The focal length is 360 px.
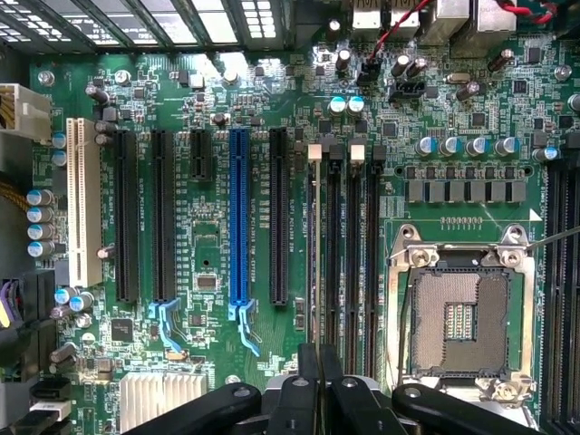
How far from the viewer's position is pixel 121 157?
182 millimetres

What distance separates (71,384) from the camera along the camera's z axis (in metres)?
0.197

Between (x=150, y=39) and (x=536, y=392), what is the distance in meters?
0.272

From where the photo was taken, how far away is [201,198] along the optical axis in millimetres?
191

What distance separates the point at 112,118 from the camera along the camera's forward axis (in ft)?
0.619

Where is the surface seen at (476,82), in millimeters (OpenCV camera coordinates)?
(97, -73, 183)

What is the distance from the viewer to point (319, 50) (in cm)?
18.6

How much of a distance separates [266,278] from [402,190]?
86mm

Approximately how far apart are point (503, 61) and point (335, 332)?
0.160 m

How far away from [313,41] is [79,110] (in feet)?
0.429

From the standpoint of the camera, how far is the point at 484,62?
0.599 feet

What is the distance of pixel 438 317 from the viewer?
0.187 metres

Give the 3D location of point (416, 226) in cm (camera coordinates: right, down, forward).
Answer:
(6.7, 0.2, 18.7)

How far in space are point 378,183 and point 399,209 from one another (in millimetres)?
18

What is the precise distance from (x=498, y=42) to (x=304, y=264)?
5.58 inches

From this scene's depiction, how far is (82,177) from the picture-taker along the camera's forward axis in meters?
0.178

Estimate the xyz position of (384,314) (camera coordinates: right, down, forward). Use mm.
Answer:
(51, 49, 189)

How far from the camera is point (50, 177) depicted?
0.192 meters
